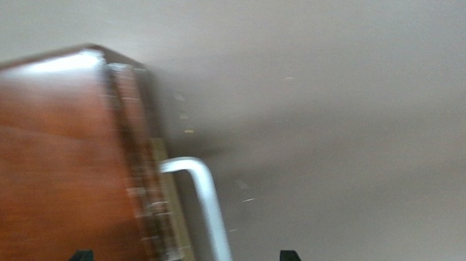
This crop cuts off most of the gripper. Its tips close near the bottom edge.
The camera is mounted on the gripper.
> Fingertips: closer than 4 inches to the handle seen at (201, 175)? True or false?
False
